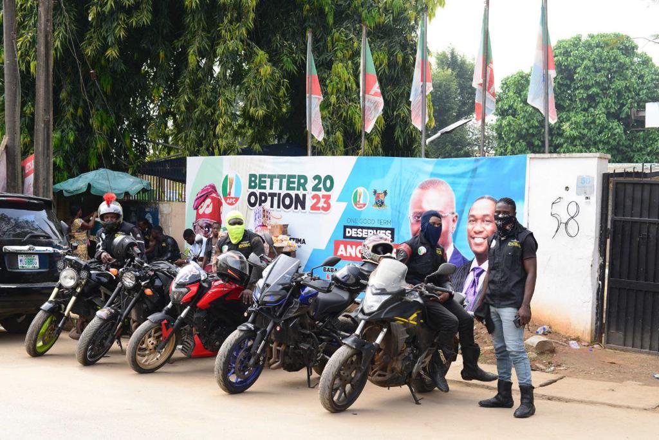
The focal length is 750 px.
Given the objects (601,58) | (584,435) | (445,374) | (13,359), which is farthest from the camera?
(601,58)

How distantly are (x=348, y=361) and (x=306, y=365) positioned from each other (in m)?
1.02

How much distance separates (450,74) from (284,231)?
142 ft

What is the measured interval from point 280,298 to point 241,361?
645 millimetres

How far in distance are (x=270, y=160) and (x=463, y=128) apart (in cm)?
3831

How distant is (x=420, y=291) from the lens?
6438 millimetres

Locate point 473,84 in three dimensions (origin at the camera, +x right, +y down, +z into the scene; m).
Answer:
(2.32, -2.17, 12.09)

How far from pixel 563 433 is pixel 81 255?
35.5 feet

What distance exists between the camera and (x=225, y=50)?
15.7 metres

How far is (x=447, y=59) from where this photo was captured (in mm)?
57469

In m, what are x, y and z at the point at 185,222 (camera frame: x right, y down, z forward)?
(-2.79, 0.06, 14.61)

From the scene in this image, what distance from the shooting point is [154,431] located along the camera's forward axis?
5.45 m

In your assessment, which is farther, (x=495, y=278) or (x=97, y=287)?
(x=97, y=287)

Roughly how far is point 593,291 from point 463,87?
48080mm

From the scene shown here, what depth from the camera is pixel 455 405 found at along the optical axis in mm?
6664

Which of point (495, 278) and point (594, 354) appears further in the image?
point (594, 354)

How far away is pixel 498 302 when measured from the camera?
6.36m

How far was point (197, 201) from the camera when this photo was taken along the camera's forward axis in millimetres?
13891

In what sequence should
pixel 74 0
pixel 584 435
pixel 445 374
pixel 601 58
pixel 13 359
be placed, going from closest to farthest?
pixel 584 435 → pixel 445 374 → pixel 13 359 → pixel 74 0 → pixel 601 58

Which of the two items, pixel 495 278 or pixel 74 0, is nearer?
pixel 495 278

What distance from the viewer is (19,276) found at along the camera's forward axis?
900 centimetres

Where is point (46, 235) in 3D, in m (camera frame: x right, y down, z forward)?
(-3.52, 0.20, 9.38)

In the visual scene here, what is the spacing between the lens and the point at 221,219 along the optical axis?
13523mm
